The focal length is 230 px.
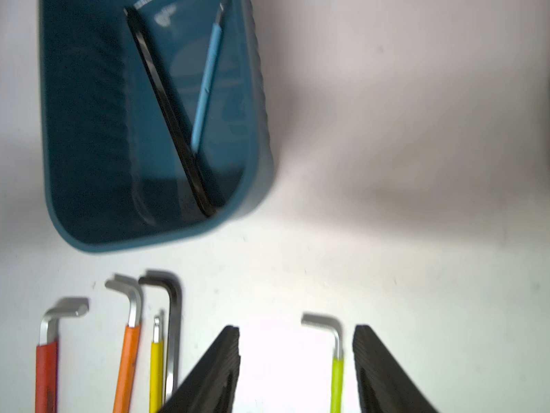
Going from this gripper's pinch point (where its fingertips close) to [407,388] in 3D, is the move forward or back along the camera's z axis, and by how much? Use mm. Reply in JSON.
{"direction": "back", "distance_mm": 35}

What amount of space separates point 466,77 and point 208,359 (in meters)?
0.225

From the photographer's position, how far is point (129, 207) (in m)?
0.223

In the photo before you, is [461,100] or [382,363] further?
[461,100]

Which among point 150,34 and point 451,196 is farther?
point 150,34

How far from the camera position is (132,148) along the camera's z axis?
23.6cm

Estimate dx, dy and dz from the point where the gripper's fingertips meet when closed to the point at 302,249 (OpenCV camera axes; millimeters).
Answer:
(15, -18, 90)

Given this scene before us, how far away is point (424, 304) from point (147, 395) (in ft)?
0.806

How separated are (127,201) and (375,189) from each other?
0.218 metres

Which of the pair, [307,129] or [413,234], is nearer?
[413,234]

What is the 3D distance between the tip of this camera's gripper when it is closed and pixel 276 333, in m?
0.102

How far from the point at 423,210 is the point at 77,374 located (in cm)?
34.4

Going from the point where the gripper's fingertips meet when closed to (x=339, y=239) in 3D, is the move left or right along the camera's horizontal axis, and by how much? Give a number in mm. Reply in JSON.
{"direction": "right", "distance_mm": 43}

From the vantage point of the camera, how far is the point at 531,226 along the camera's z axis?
14.1 cm

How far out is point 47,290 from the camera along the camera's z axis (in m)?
0.260

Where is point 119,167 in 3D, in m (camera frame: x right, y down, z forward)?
(-0.141, -0.033, 0.222)

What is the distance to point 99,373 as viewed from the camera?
0.234 meters

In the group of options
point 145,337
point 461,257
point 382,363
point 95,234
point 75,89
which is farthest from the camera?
point 145,337

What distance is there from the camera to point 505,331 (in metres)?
0.142

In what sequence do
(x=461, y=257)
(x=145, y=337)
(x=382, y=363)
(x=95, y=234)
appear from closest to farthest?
(x=382, y=363) < (x=461, y=257) < (x=95, y=234) < (x=145, y=337)

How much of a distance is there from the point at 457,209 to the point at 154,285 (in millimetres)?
253

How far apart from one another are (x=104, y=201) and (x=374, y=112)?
0.230 m

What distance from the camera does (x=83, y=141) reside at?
0.201m

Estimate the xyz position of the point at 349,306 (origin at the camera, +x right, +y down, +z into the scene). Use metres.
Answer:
(0.057, 0.071, 0.172)

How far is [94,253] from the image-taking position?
0.165 metres

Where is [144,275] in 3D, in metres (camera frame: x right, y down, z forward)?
(-0.120, 0.060, 0.227)

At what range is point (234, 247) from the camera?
7.95 inches
